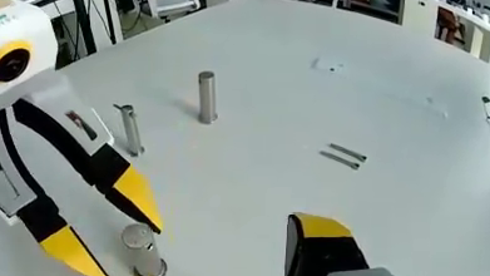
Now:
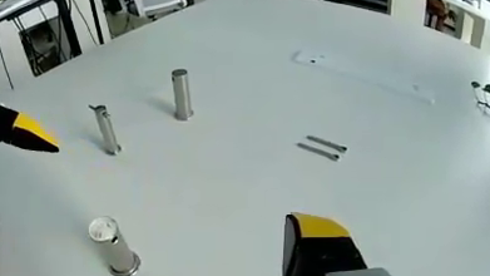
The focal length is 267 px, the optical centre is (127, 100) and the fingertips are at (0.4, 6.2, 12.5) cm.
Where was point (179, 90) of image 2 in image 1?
[205, 93]
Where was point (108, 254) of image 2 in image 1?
[136, 259]
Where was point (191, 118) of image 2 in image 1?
[214, 122]
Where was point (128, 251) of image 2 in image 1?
[157, 257]
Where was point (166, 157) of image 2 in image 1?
[191, 161]
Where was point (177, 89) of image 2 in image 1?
[203, 92]
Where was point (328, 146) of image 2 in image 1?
[350, 154]
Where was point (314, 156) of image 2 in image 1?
[335, 164]
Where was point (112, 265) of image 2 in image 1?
[138, 270]
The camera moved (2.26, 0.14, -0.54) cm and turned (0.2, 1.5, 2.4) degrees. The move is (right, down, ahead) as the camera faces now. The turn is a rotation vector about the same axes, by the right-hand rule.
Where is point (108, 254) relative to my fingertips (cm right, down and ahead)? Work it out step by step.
Match in image 1: (136, 259)
Lens distortion: too large to triangulate
Depth by eye ≈ 16.3 cm
Right of the camera ≈ -1.4 cm
Down from the camera ≈ 10.7 cm
From the fingertips = (right, down, depth) - fingertips = (-1.4, 10.7, 16.3) - (0.4, 6.2, 12.5) = (-1.8, 4.5, 3.8) cm
Between the fingers? no
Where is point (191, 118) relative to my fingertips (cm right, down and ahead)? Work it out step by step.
Match in image 1: (214, 122)
Lens distortion: too large to triangulate
Depth by eye ≈ 34.0 cm
Right of the camera = (x - centre x) * depth / focal length = (191 - 127) * 34.0 / 267 = 8.1 cm
Down from the camera = (y - centre y) * depth / focal length = (118 - 100) * 34.0 / 267 = 2.3 cm
From the fingertips = (right, down, depth) - fingertips = (8.1, 2.3, 34.0) - (0.4, 6.2, 12.5) = (7.7, -3.9, 21.5) cm
Between the fingers? no
